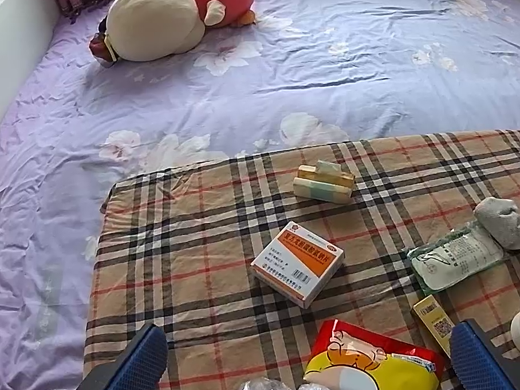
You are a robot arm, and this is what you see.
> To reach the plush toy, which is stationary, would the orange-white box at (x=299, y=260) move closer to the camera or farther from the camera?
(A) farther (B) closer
(A)
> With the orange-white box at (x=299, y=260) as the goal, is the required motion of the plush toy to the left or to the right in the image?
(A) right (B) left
(A)
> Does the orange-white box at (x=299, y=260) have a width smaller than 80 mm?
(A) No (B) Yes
(B)
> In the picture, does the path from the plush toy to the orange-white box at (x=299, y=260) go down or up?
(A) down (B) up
(A)
